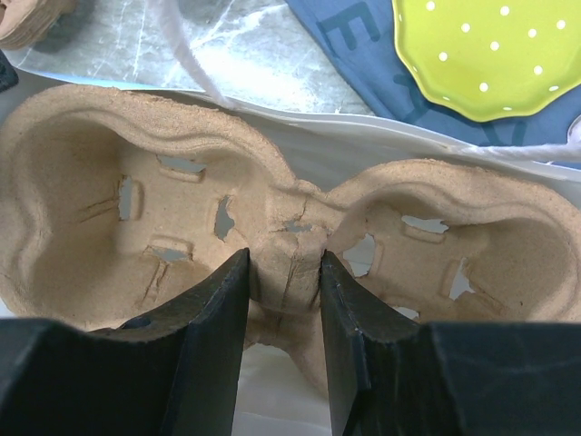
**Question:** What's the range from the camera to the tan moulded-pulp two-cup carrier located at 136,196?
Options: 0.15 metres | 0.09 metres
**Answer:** 0.15 metres

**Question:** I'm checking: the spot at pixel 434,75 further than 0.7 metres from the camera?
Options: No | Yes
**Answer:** No

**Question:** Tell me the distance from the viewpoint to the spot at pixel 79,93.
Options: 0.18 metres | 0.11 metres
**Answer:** 0.11 metres

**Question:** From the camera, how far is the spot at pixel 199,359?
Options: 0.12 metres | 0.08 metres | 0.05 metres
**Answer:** 0.08 metres

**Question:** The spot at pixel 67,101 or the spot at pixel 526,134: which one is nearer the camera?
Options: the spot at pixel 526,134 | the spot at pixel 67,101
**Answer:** the spot at pixel 67,101

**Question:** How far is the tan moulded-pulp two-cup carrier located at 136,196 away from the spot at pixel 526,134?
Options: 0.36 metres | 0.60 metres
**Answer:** 0.36 metres

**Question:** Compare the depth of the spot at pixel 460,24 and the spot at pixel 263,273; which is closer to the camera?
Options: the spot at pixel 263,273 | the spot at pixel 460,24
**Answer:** the spot at pixel 263,273

